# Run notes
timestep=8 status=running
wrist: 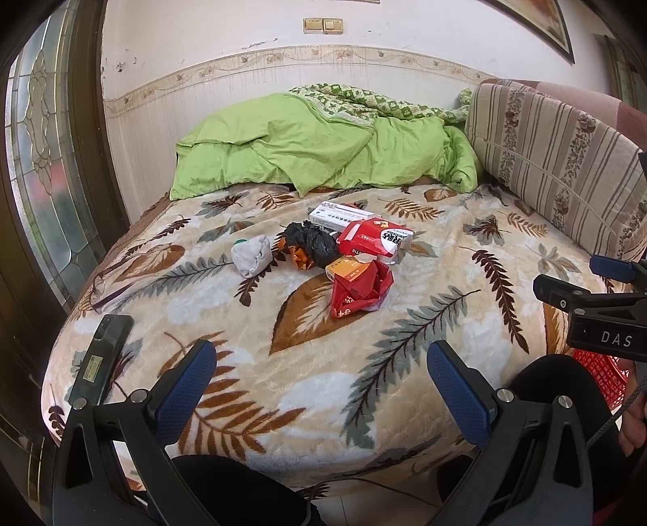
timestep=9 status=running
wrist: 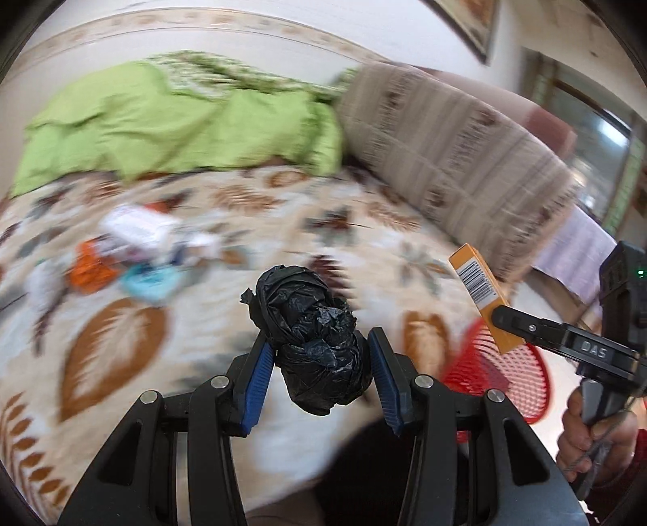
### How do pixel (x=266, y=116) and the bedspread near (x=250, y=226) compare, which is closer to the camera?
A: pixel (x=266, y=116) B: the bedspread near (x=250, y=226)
B

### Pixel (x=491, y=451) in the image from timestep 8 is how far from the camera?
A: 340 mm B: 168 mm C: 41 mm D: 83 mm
C

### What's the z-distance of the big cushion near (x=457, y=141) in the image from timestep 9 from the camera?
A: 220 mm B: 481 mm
B

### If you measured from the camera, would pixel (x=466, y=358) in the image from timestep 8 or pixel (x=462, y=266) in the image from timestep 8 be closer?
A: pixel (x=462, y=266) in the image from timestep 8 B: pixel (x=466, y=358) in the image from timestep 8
B

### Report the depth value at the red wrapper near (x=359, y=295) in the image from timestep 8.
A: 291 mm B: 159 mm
A

